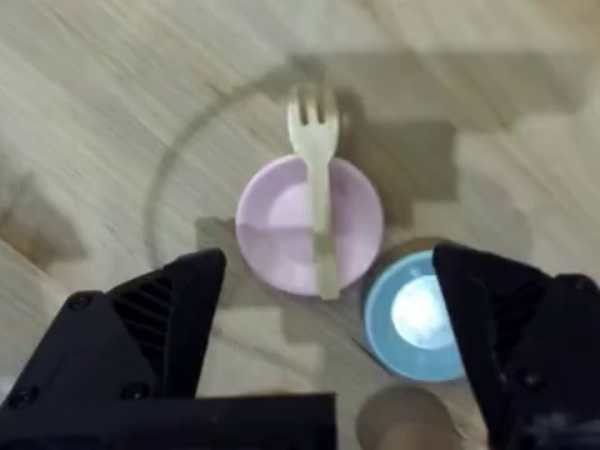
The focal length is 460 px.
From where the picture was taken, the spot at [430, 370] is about 10.4 in away.
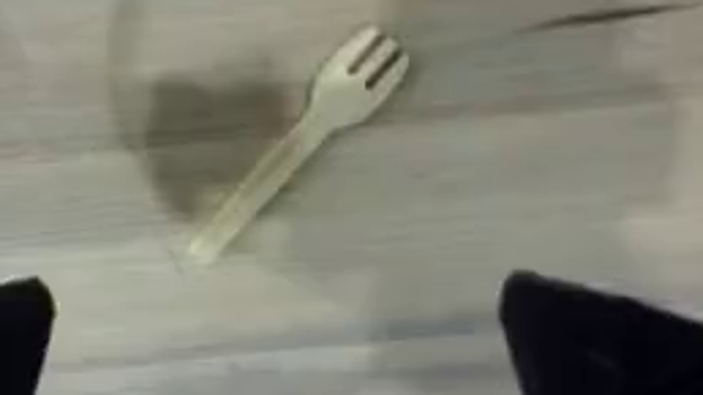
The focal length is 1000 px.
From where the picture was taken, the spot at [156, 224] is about 15.2 in away.
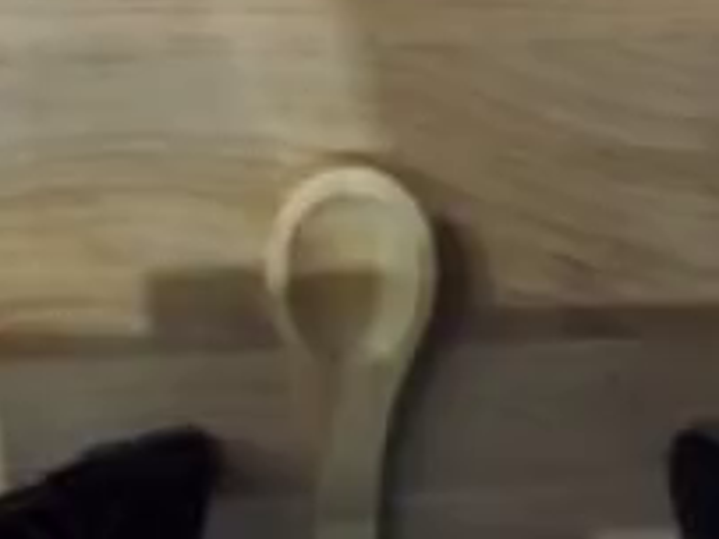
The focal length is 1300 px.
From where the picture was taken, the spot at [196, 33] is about 7.2 in away.
